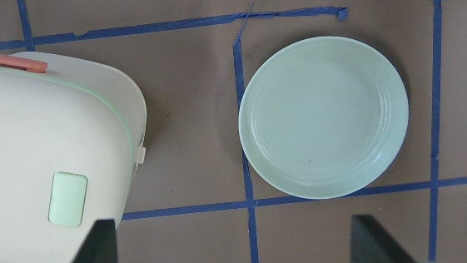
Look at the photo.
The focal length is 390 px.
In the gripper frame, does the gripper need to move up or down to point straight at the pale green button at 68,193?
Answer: down
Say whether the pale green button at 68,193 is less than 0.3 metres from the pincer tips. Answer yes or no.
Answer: yes
